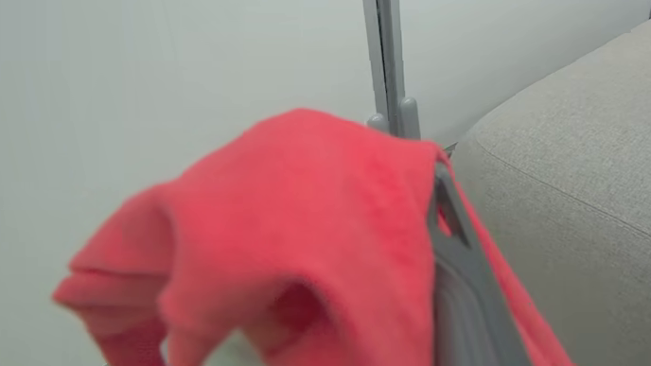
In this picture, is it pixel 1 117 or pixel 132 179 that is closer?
pixel 1 117

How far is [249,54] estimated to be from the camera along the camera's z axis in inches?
24.87

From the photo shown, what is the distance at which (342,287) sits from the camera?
0.224 feet

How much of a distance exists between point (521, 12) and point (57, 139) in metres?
0.84

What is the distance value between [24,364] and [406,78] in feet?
2.20

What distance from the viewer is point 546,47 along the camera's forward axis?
1014mm

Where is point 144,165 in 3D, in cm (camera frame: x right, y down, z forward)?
(-21.8, -2.3, 62.4)

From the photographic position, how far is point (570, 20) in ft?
3.34

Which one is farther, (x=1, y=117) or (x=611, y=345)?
(x=1, y=117)

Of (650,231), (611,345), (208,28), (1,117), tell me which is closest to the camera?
(650,231)

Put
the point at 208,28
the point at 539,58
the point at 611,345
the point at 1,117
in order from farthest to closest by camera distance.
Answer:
the point at 539,58 > the point at 208,28 > the point at 1,117 > the point at 611,345

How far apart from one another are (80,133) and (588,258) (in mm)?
555

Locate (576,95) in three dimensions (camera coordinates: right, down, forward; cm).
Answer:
(31.5, -11.0, 53.0)

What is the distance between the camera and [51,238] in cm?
60.6

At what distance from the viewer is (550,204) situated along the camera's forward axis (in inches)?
17.45

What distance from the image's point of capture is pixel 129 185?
0.62 meters

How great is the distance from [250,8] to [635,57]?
0.54 metres

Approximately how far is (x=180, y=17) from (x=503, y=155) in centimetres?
40.8

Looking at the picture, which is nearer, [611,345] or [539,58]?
[611,345]

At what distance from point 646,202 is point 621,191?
26 mm

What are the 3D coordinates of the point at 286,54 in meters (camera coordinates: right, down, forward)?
(-0.053, -0.181, 0.661)

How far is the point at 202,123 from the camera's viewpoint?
0.64 m

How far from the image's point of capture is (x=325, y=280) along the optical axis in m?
0.07
